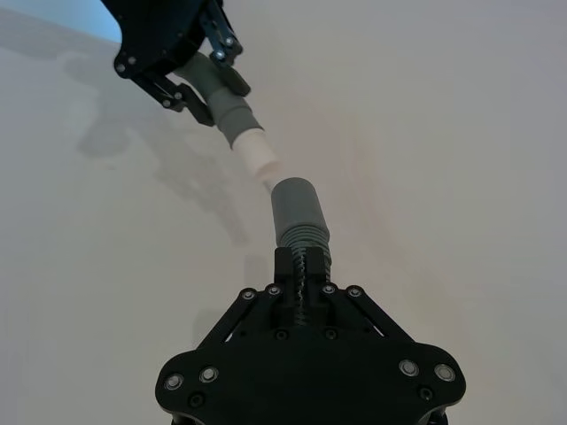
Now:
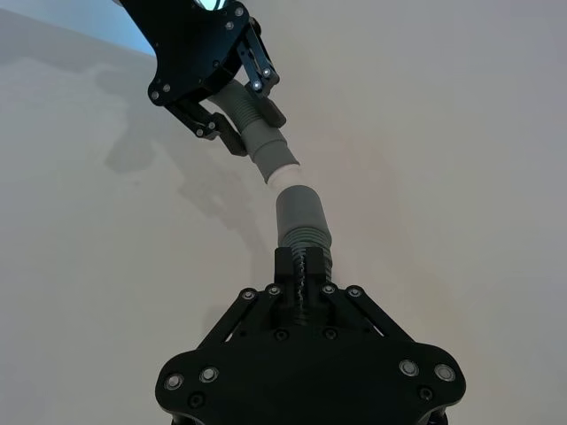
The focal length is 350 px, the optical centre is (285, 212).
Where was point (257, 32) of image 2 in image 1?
[219, 4]
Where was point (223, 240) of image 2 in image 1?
[202, 222]
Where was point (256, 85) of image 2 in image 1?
[219, 54]
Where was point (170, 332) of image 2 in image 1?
[151, 310]
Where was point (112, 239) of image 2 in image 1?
[89, 223]
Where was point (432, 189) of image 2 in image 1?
[405, 164]
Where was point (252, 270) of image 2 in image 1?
[231, 249]
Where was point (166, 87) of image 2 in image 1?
[132, 59]
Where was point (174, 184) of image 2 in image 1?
[150, 169]
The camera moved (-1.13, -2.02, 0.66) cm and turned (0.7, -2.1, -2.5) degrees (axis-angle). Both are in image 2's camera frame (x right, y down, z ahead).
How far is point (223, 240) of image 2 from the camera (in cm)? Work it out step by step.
In image 1: (202, 222)
Lens distortion: small
Without the rotation = (202, 222) rotated by (-0.7, 2.1, 2.5) degrees = (215, 223)
Shift in y = 223 - 240 = -17 px
Pixels from centre = 223 - 212 = 11 px
Depth = (focal length · move down - pixels from centre · move ahead) / shift = (350 · (-2.02) - 11 · 0.66) / (-17) = (-707 - 7.26) / (-17) = -714.26 / (-17) = 42.0 cm
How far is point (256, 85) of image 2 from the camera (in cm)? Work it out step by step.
In image 1: (219, 54)
Lens distortion: small
Without the rotation = (219, 54) rotated by (-0.7, 2.1, 2.5) degrees = (239, 58)
Shift in y = 58 - 85 = -27 px
Pixels from centre = 58 - 212 = -154 px
Depth = (focal length · move down - pixels from centre · move ahead) / shift = (350 · (-2.02) - (-154) · 0.66) / (-27) = (-707 - (-101.64)) / (-27) = -605.36 / (-27) = 22.4 cm
